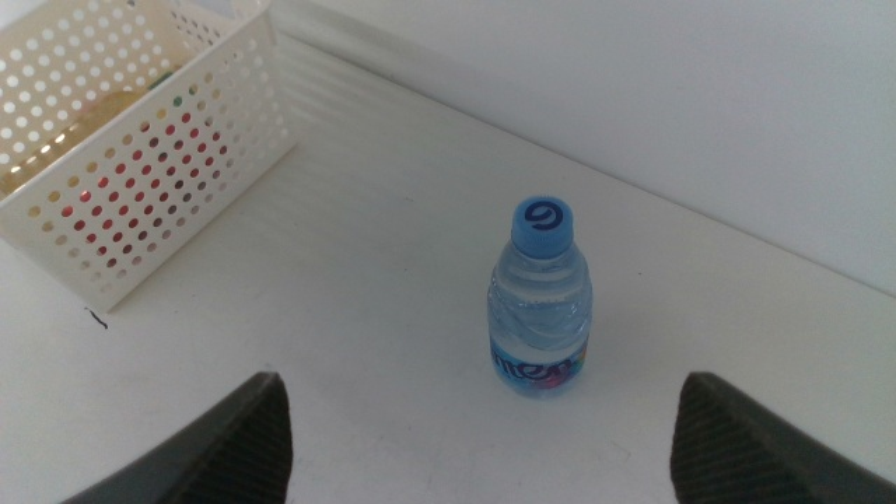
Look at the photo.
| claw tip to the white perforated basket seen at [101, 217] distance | 0.411 metres. |
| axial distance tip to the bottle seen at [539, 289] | 0.218 metres. |
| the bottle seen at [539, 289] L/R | Right. |
